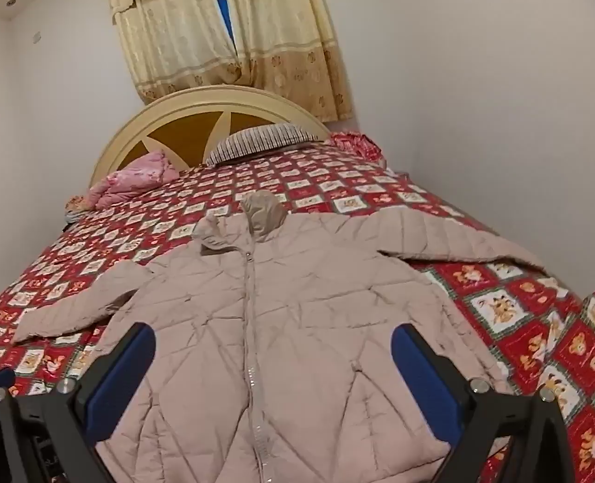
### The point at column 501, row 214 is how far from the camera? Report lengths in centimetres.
129.6 centimetres

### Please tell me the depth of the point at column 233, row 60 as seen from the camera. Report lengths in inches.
63.2 inches

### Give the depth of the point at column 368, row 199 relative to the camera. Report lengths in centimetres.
75.4 centimetres

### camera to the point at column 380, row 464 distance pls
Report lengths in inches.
6.6 inches

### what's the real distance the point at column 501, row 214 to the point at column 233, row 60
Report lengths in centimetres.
191.8 centimetres

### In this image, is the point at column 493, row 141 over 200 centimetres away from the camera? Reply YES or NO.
NO

